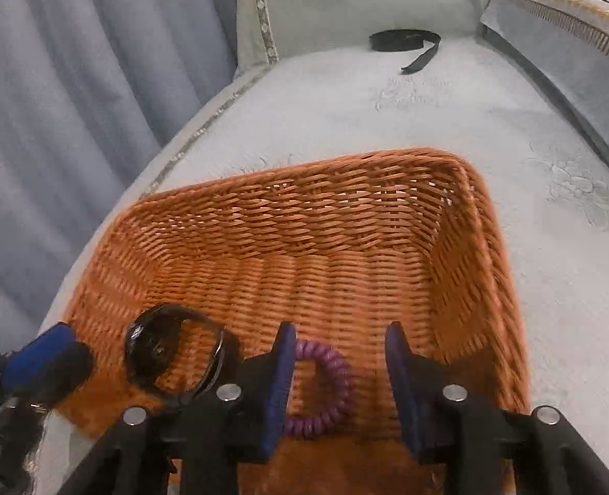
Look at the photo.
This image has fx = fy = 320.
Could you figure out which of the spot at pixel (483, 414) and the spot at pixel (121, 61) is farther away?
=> spot at pixel (121, 61)
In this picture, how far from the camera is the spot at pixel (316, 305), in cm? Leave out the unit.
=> 19.5
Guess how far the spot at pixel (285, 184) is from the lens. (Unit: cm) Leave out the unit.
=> 21.5
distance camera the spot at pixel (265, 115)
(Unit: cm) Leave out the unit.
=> 49.9
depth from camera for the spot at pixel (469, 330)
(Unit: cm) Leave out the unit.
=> 12.3
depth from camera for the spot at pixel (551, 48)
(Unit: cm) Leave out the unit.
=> 33.8
